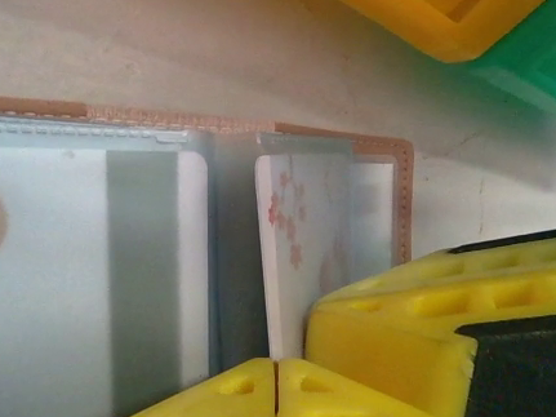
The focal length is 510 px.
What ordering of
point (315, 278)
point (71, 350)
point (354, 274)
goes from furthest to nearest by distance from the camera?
1. point (354, 274)
2. point (315, 278)
3. point (71, 350)

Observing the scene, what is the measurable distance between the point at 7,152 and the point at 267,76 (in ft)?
0.210

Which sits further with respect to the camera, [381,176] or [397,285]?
[381,176]

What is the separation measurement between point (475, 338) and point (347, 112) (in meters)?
0.082

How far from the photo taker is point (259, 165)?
0.094 m

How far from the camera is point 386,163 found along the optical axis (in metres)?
0.152

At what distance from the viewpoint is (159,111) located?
109 millimetres

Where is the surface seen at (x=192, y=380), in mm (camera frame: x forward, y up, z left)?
(107, -36, 18)

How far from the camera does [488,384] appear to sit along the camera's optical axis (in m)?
0.075

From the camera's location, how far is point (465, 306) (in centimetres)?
9.4

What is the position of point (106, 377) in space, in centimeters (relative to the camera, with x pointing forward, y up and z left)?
(9.4, -3.1, 3.2)

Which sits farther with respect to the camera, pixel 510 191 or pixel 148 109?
pixel 510 191

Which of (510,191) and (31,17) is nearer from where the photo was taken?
(31,17)

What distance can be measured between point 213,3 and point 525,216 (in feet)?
0.519

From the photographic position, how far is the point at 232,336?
111mm

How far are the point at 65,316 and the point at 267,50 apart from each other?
0.077 m

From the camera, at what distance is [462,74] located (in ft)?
0.572

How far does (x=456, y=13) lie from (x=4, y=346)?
0.113 metres

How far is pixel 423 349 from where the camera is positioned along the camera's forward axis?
0.080m

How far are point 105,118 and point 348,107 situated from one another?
69 mm

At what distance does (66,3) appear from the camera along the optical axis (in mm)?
96

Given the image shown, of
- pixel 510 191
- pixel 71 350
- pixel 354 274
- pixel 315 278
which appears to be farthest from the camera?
pixel 510 191

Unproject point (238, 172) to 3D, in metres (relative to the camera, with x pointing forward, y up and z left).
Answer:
(0.113, 0.008, 0.009)
